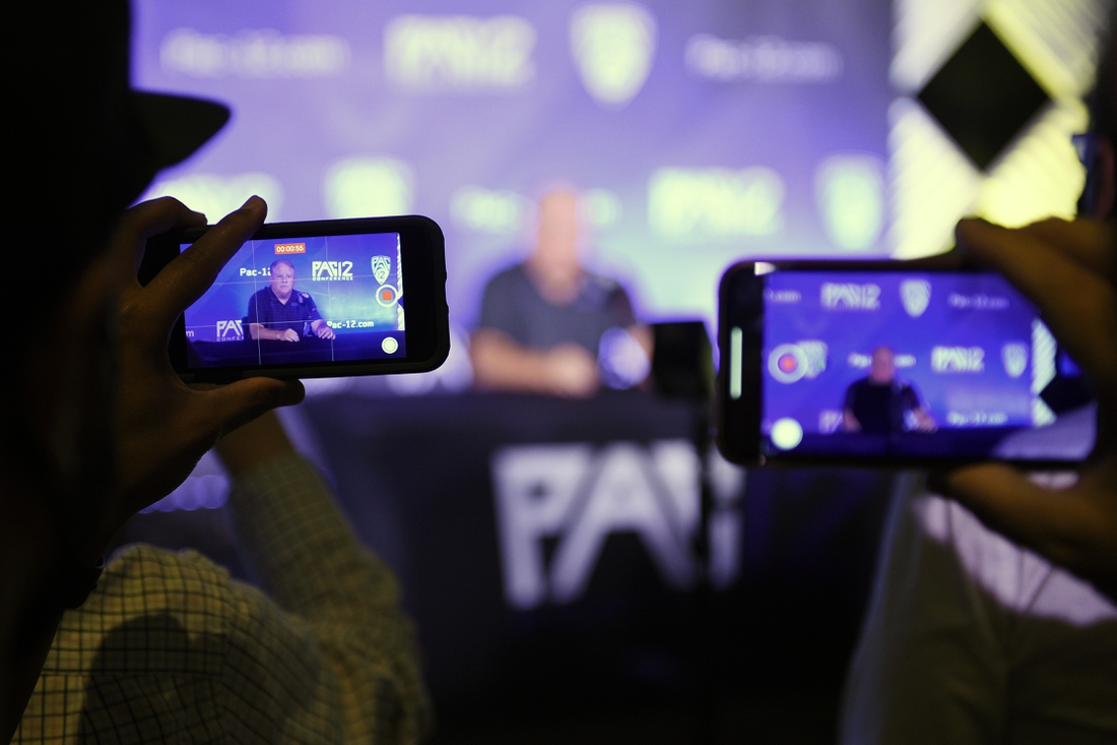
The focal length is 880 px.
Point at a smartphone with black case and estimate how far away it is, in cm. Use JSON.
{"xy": [889, 367], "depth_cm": 35.4}
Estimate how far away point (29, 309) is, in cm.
24.3
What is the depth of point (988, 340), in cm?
35.2
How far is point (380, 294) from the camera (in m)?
0.342
